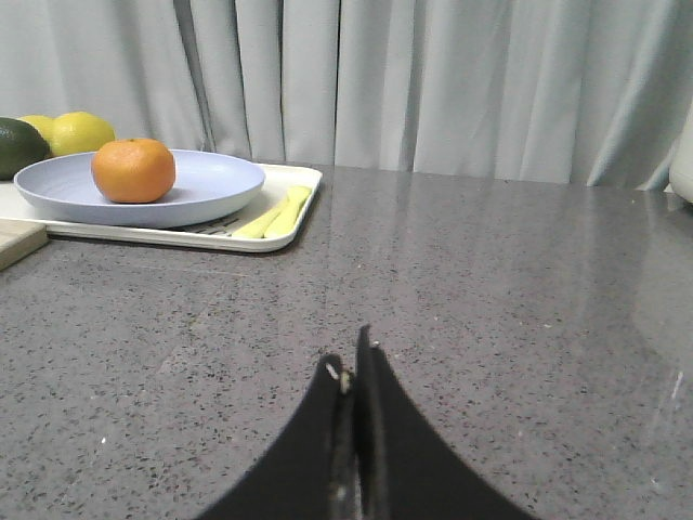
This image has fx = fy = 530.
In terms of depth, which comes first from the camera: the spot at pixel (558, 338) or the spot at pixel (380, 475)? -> the spot at pixel (380, 475)
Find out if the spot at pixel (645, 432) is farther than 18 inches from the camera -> no
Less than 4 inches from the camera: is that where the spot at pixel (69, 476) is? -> no
